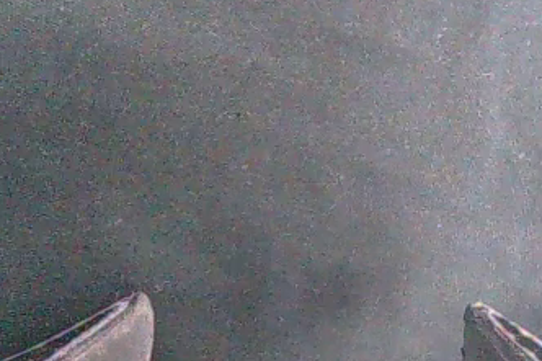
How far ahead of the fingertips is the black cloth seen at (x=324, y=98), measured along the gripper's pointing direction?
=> about 5.4 cm
